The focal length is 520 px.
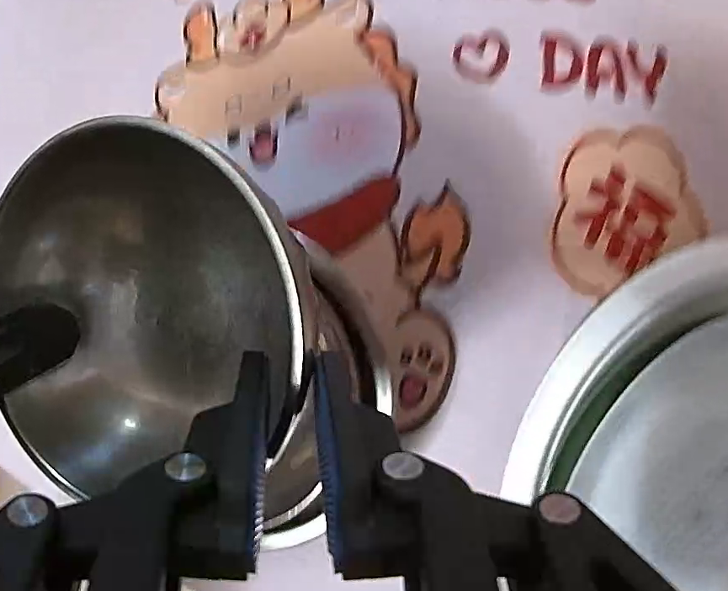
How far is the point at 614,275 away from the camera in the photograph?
0.225 meters

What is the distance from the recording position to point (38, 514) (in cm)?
6.3

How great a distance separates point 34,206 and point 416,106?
189 millimetres

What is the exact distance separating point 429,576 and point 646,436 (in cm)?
20.3

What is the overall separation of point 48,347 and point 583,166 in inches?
9.39

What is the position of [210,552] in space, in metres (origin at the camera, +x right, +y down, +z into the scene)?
(-0.022, 0.040, 0.070)

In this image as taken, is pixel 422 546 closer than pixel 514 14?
Yes

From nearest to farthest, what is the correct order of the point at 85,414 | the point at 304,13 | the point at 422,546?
the point at 422,546 → the point at 85,414 → the point at 304,13

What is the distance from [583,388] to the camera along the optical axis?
211 millimetres

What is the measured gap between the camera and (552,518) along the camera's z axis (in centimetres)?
7.3

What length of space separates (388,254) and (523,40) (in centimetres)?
13.4

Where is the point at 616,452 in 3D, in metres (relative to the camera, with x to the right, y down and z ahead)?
(0.124, 0.078, 0.220)

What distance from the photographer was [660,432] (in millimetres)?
215

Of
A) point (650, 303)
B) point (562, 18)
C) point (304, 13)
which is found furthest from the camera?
point (304, 13)

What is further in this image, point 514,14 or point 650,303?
point 514,14

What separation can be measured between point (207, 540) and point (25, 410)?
11.4 cm

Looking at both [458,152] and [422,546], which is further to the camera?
[458,152]

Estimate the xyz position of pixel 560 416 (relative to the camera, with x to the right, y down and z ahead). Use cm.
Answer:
(8.8, 5.5, 21.3)

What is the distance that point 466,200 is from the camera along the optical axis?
0.245m

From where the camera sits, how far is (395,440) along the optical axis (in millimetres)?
95

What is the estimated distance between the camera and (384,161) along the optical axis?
256 millimetres

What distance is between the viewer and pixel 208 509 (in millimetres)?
77
